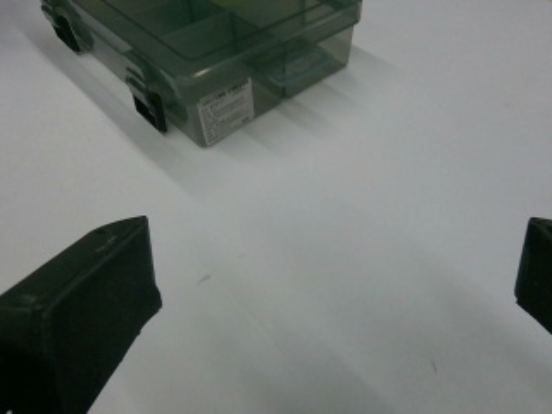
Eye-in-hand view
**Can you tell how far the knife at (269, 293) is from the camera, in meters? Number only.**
no knife visible

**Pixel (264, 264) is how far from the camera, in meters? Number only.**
0.170

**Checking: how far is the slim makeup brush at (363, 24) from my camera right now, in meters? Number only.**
can't see any slim makeup brush

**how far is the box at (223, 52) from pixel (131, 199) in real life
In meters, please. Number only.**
0.088

